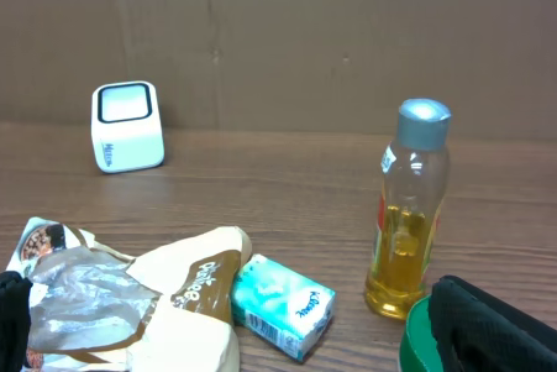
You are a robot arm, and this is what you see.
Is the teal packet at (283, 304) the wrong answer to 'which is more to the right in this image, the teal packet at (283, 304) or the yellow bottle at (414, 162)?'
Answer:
Yes.
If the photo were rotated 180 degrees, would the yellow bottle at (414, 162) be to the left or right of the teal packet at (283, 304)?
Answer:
Left.
